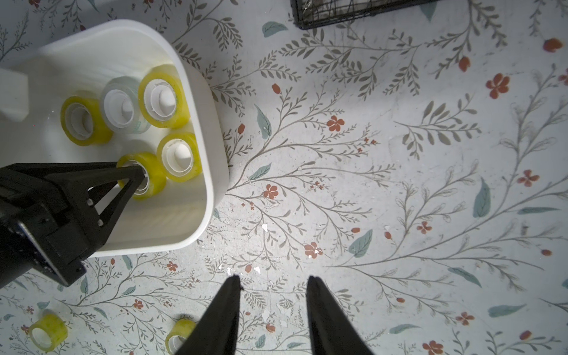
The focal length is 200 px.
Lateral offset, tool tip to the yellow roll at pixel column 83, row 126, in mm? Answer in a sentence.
The lateral offset of the yellow roll at pixel column 83, row 126 from the gripper fingertips is 224 mm left.

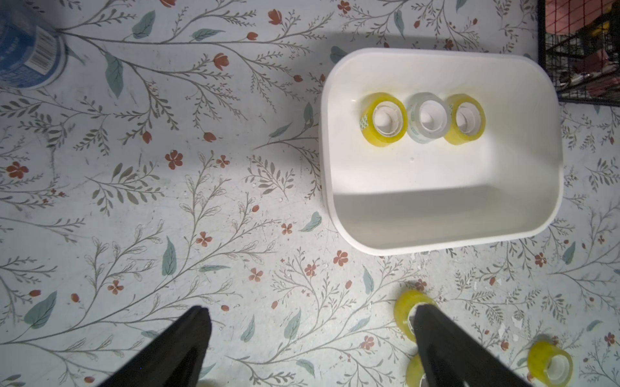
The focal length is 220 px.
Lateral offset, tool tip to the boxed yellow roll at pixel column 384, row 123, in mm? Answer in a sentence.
The lateral offset of the boxed yellow roll at pixel column 384, row 123 from the gripper fingertips is 86 mm right.

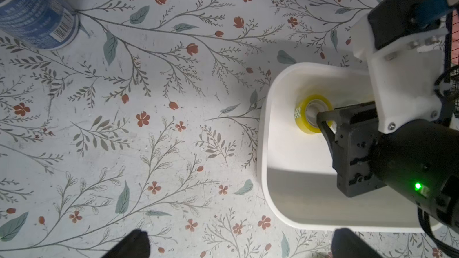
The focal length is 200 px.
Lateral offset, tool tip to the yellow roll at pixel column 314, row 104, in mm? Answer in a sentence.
The lateral offset of the yellow roll at pixel column 314, row 104 from the gripper fingertips is 103 mm right.

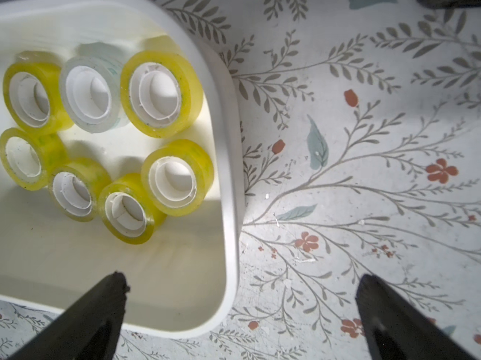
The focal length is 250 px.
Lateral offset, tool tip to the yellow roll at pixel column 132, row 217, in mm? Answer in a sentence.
The lateral offset of the yellow roll at pixel column 132, row 217 from the gripper fingertips is 95 mm left.

